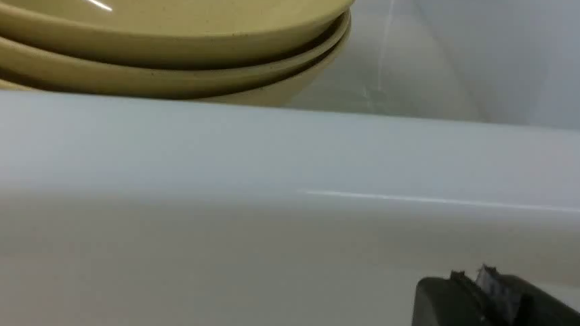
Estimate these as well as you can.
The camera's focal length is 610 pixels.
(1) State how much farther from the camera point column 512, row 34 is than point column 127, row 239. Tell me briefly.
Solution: 29.2 centimetres, approximately.
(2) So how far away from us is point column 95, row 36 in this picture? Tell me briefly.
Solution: Its depth is about 21.3 centimetres.
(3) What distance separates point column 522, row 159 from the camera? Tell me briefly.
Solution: 12.9 centimetres, roughly.
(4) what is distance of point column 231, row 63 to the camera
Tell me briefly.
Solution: Roughly 23.5 centimetres from the viewpoint.
